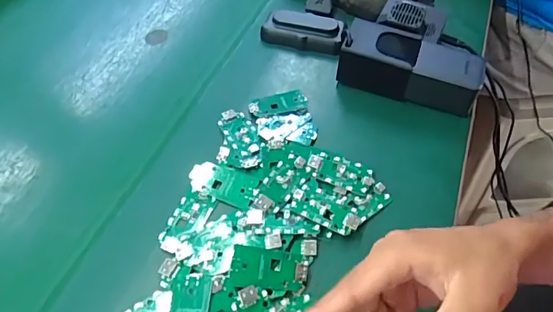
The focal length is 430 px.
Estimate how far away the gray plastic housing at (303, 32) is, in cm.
54.9
